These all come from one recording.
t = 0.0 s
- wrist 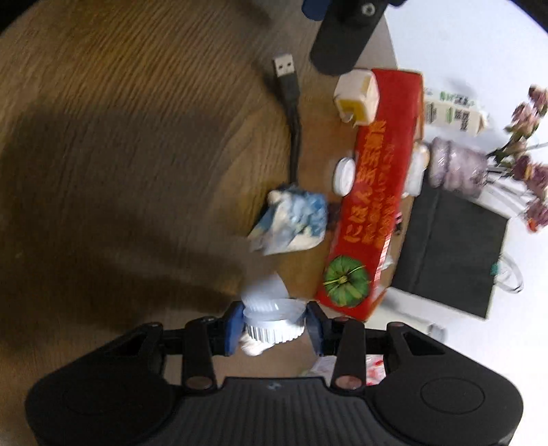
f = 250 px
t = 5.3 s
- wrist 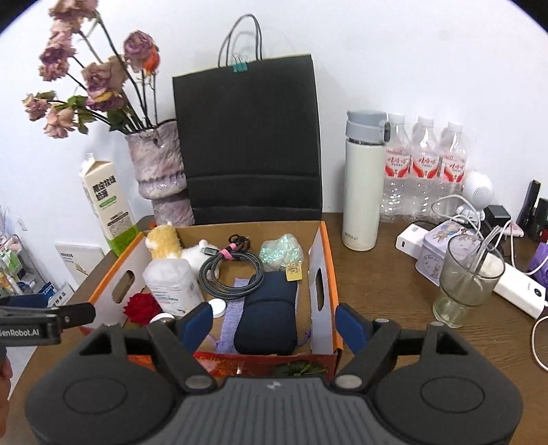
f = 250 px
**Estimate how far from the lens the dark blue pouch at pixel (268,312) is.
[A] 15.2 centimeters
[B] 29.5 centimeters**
B

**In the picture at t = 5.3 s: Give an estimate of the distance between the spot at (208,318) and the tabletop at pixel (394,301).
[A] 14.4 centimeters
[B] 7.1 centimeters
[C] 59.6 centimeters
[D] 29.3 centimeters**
D

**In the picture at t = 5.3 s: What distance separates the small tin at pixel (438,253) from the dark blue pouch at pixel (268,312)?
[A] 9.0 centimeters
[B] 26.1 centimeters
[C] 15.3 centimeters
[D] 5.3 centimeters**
B

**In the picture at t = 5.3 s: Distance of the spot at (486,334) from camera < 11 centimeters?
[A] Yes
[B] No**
B

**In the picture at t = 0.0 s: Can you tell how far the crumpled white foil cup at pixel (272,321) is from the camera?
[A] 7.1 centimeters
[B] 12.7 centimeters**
B

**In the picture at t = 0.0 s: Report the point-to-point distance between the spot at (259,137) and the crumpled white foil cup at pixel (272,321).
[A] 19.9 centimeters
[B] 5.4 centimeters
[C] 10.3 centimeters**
C

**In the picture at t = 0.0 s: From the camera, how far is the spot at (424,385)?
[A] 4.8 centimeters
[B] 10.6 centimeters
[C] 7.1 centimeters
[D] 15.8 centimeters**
A

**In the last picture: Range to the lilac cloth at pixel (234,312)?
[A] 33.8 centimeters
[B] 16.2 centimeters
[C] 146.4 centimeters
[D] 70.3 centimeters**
A

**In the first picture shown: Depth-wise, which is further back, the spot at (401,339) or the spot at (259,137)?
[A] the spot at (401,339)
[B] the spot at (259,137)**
B

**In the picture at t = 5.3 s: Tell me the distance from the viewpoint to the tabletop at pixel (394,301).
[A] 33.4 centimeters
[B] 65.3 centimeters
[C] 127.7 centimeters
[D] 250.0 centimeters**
A

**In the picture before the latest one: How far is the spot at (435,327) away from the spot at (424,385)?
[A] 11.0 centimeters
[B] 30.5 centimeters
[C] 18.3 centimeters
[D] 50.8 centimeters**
D

